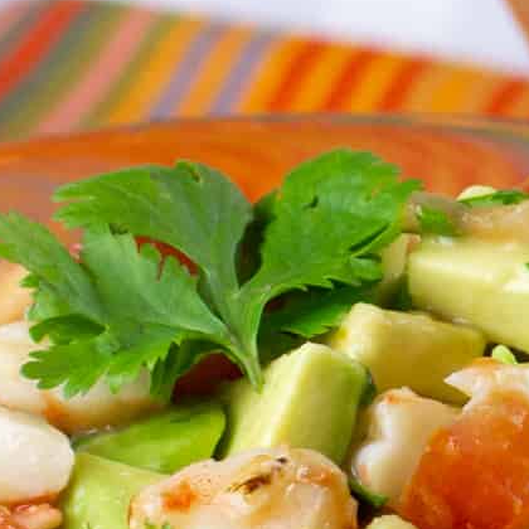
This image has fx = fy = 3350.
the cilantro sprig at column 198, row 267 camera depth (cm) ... 35.5
